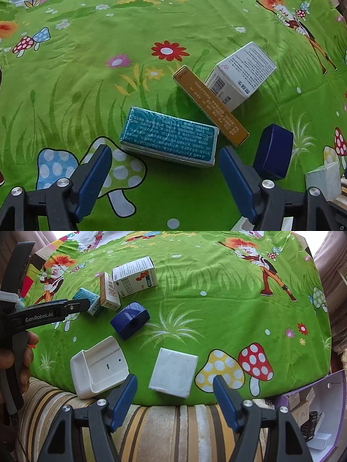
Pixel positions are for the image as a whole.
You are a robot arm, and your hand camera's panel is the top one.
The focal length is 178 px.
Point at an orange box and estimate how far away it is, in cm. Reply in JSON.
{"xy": [211, 106], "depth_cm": 13.7}
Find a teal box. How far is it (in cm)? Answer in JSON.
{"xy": [170, 139], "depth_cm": 12.3}
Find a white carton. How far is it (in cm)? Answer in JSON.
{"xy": [243, 76], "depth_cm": 14.2}
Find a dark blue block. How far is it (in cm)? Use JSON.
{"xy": [273, 154], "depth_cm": 13.2}
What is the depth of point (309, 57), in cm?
24.8
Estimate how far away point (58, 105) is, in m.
0.150
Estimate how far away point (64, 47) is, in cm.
18.3
